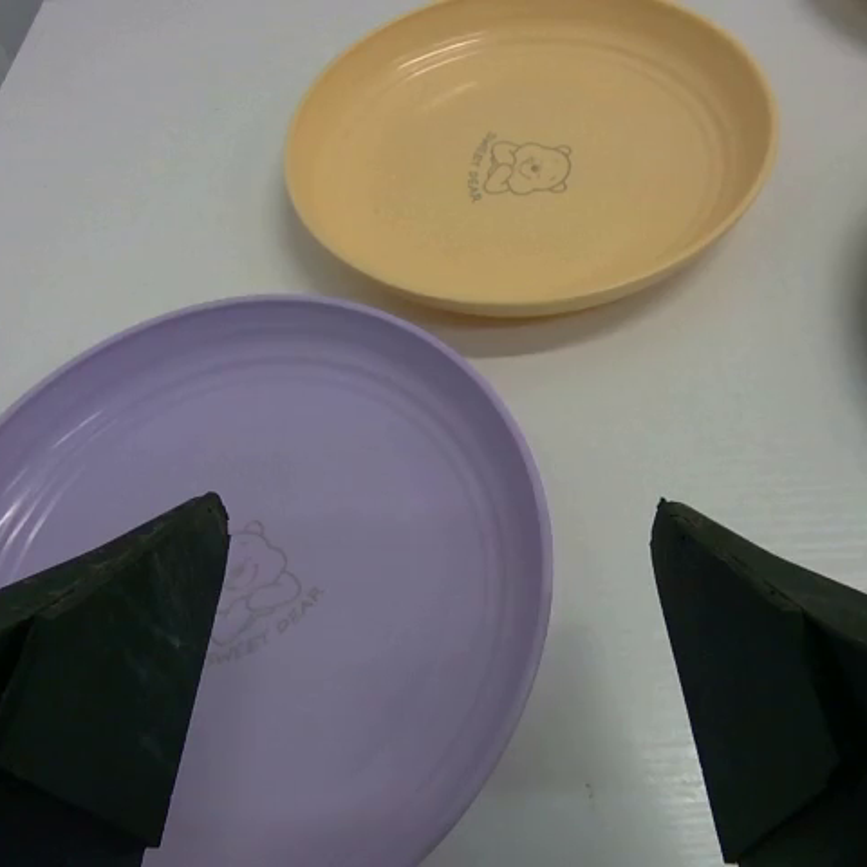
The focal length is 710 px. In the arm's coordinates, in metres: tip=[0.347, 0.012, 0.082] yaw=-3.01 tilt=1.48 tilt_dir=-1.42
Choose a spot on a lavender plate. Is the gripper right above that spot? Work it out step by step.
Lavender plate: at (382, 627)
Where the gripper would land: (476, 629)
Gap right in the picture ≈ -0.028 m
Gap up in the picture ≈ 0.003 m
Picture right, in the arm's axes = (cos(yaw), sin(yaw)) = (cos(-3.01), sin(-3.01)) = (-0.991, -0.131)
Picture up, in the arm's axes = (-sin(yaw), cos(yaw)) = (0.131, -0.991)
Move = gap right × picture right + gap up × picture up = -0.028 × (-0.991, -0.131) + 0.003 × (0.131, -0.991) = (0.028, 0.001) m
Target = tip + move = (0.347, 0.012) + (0.028, 0.001) = (0.375, 0.013) m
Length of the move = √(0.028² + 0.001²) = 0.028 m
Lined up (within 0.02 m)? 0.028 ≥ 0.02, so no
